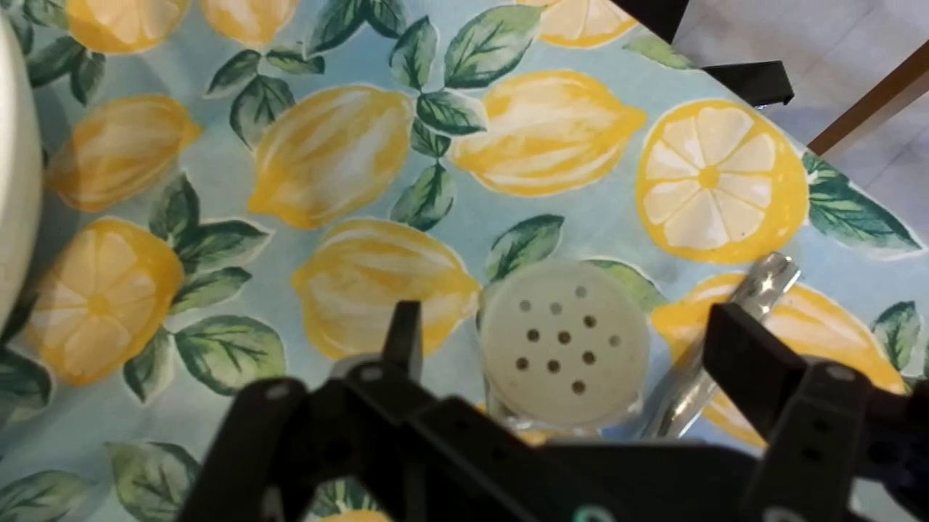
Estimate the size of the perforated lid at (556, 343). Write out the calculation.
Real span ~ 3.8 cm
Edge pixels: (481, 339), (648, 348)
Span in pixels = sqrt((648 - 481)**2 + (348 - 339)**2) = 167 px
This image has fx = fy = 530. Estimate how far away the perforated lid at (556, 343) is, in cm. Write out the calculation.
Depth = focal length * real span / span in pixels = 530 * 3.8 / 167 = 12.1 cm
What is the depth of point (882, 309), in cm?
21.5
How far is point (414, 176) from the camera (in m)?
0.25
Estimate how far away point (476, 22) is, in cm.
27.3
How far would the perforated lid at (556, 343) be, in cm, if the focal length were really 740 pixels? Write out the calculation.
Depth = focal length * real span / span in pixels = 740 * 3.8 / 167 = 16.8 cm
